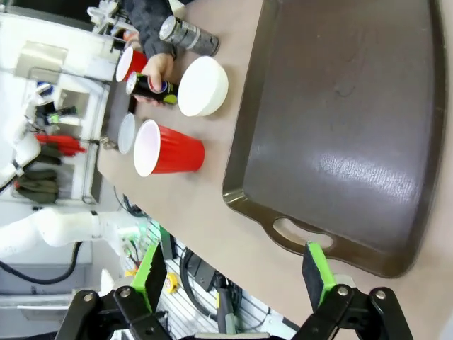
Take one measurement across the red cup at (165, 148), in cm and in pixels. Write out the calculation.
True size ~ 13.4 cm
Endpoints: (134, 148), (204, 148)
Size in the image = 204 - 134 = 70 px
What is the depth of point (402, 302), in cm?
21.4
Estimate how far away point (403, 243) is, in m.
0.223
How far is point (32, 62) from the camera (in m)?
2.492
